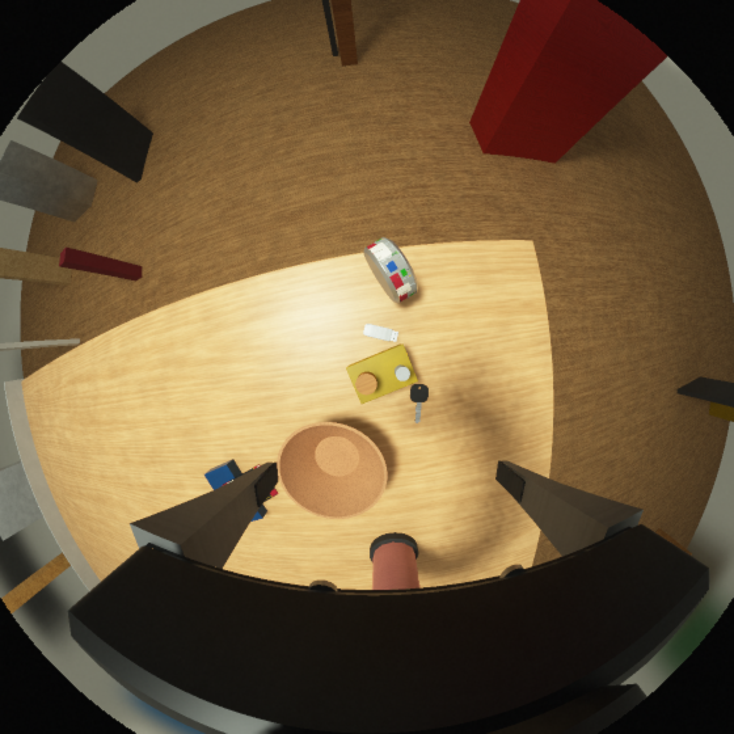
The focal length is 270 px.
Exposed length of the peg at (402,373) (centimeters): 2.8
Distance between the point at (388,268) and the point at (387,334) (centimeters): 10.7
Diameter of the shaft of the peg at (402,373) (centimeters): 1.7
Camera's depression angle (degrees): 84
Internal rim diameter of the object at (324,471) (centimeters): 14.4
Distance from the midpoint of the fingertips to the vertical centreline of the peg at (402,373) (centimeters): 2.9
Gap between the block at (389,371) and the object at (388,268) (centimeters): 5.3
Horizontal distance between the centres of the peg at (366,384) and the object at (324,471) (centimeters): 13.4
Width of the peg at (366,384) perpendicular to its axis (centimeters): 2.6
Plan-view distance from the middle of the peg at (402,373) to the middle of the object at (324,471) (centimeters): 16.6
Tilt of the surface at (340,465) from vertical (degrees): 90
